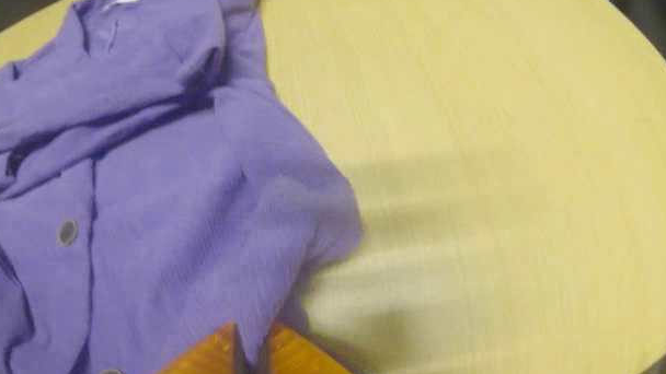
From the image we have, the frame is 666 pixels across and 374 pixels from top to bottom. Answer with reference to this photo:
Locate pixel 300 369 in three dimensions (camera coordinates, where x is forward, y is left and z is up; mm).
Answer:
(105, 7, -71)

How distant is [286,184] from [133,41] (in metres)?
0.27

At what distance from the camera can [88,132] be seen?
22.2 cm

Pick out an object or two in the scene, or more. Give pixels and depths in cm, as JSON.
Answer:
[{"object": "garment", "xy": [139, 190], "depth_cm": 21.9}]

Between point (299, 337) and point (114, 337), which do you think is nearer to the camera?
point (299, 337)

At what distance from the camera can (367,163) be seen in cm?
22.4

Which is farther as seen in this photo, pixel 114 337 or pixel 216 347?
pixel 114 337

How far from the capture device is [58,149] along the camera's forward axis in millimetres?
219

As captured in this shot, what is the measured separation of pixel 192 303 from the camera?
17.3 centimetres

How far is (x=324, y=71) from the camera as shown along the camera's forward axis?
0.26m

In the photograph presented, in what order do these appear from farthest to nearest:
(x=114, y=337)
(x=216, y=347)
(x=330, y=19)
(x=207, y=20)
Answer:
1. (x=330, y=19)
2. (x=207, y=20)
3. (x=114, y=337)
4. (x=216, y=347)

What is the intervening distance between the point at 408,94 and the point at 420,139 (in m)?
0.04

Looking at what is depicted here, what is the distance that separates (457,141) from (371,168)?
6.4cm

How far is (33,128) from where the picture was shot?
8.34 inches

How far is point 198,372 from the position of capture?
0.315 ft

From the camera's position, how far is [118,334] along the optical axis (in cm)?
16.9

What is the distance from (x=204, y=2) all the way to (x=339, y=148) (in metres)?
0.17

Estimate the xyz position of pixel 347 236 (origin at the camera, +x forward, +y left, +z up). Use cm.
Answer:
(19.3, -0.9, -3.1)
